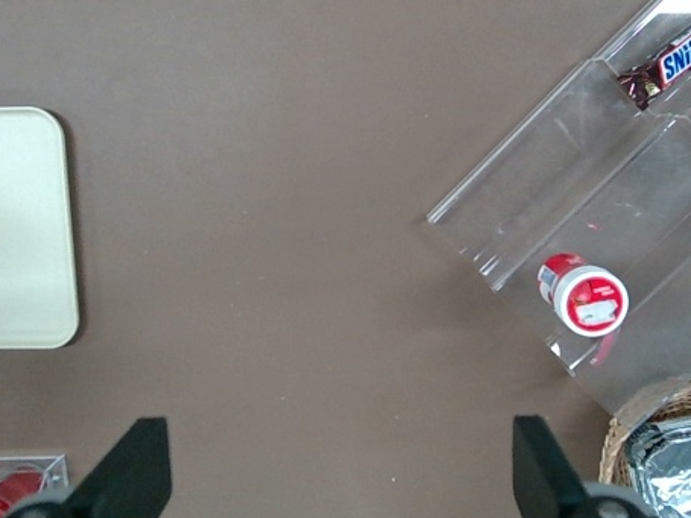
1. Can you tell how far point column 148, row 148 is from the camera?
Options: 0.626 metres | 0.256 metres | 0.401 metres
0.626 metres
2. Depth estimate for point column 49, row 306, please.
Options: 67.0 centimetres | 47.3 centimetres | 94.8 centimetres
67.0 centimetres
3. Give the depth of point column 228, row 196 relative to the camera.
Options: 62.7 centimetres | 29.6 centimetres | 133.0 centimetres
62.7 centimetres
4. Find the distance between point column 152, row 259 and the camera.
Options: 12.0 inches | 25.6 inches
25.6 inches
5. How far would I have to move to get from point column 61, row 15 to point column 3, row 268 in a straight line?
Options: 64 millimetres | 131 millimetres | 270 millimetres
270 millimetres
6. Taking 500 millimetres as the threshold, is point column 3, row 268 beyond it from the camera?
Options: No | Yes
Yes
